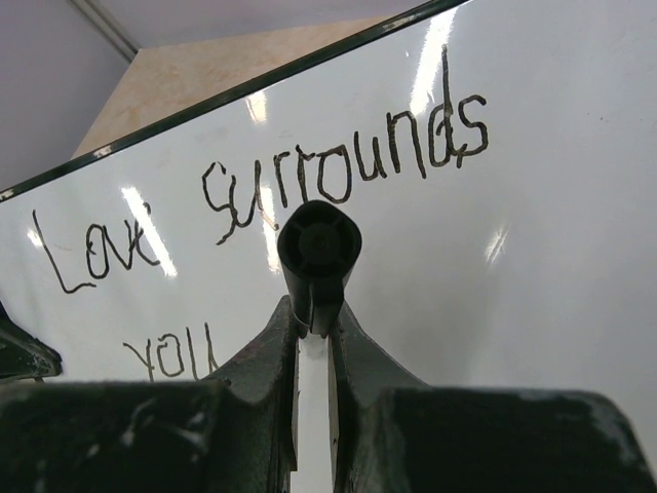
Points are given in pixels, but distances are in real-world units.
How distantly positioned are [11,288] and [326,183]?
0.22 metres

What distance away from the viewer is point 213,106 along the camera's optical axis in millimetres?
199

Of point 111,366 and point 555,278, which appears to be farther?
point 111,366

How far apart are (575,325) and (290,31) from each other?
1.833ft

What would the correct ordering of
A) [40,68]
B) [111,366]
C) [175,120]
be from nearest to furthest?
[175,120] → [111,366] → [40,68]

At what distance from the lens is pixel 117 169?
0.721ft

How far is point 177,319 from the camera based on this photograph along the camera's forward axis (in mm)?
236

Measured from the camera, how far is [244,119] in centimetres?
19.7

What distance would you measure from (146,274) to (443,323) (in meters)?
0.17

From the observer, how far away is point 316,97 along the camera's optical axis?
7.36 inches

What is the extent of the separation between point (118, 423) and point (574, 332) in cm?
21.0

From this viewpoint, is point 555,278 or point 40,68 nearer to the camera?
point 555,278

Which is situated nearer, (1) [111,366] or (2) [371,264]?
(2) [371,264]

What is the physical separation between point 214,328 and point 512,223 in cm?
16.9

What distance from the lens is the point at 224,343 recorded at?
235 millimetres

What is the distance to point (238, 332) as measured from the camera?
0.23 m

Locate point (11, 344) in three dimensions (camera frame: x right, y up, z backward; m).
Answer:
(-0.206, -0.061, -0.258)

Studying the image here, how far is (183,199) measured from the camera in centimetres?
21.6

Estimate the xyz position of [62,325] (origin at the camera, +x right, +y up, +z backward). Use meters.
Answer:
(-0.172, -0.048, -0.256)

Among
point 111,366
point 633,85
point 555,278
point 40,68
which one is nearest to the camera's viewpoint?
point 633,85

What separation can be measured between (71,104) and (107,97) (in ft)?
0.23

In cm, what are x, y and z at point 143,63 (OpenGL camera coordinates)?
(-33.5, 33.8, -72.0)

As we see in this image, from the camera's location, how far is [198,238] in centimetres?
22.0
